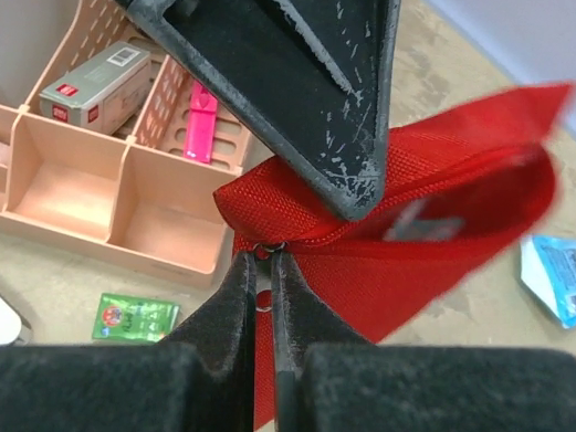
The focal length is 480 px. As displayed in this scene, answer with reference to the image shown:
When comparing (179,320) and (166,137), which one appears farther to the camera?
(166,137)

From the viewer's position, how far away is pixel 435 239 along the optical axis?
16.2cm

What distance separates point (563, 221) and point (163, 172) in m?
0.405

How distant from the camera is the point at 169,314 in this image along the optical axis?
1.185 feet

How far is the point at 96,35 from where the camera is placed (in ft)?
1.362

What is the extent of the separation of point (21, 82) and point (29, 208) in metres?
0.097

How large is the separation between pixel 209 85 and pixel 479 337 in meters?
0.397

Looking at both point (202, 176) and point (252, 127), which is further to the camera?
point (202, 176)

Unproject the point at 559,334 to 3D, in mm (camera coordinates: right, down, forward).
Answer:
(247, 107, 444)

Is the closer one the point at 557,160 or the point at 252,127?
the point at 252,127

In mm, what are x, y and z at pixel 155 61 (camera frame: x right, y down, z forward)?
(-134, -156, 475)

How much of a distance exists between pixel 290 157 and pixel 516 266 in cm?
41.5

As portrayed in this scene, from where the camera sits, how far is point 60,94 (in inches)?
13.56

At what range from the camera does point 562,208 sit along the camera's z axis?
510 mm

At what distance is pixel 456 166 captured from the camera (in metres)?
0.139

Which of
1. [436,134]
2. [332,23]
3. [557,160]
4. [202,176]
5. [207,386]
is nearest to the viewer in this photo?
[207,386]

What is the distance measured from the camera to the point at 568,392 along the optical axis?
0.033m

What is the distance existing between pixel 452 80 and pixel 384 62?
489 millimetres

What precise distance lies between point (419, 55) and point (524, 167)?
1.506 ft

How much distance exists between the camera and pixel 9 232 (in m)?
0.376

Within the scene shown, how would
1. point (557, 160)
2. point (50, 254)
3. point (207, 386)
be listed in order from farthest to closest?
point (557, 160), point (50, 254), point (207, 386)

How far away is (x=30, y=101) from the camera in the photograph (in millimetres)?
334

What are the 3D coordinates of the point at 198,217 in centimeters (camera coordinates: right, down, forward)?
(-7.8, 0.1, 41.4)
